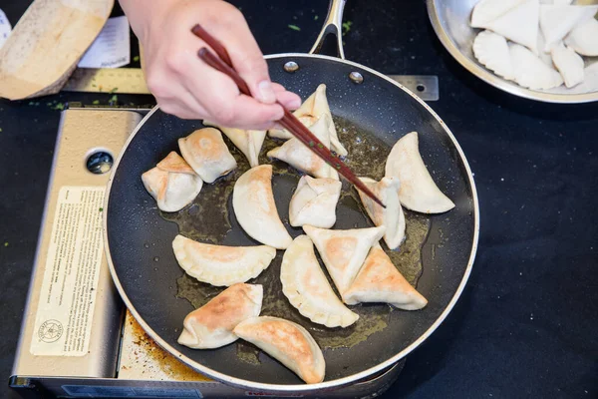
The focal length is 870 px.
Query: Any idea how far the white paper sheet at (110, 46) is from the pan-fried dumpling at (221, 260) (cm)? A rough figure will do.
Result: 29cm
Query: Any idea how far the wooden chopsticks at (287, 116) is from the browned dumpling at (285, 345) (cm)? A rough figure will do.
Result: 17cm
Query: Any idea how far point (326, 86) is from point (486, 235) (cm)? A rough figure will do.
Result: 20cm
